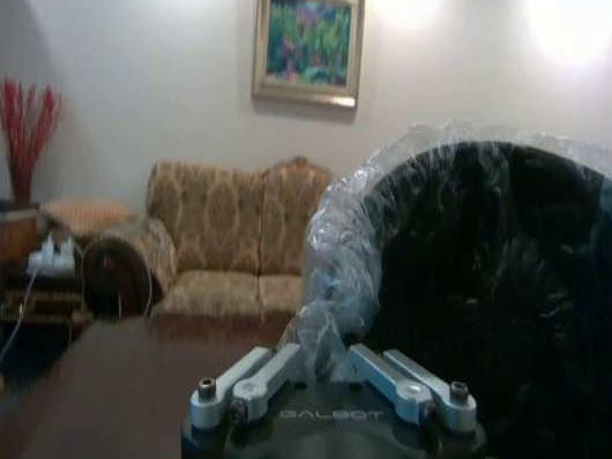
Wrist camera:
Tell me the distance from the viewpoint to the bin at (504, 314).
About 0.27 metres
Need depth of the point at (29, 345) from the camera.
About 1.88 metres
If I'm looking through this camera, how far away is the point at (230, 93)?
About 2.70 metres
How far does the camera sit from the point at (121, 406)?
About 0.95 metres
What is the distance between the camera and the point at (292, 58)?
About 2.74 metres
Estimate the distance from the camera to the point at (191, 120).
About 2.68 metres
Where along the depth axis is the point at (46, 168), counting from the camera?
About 2.54 metres
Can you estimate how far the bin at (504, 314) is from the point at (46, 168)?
About 3.01 metres
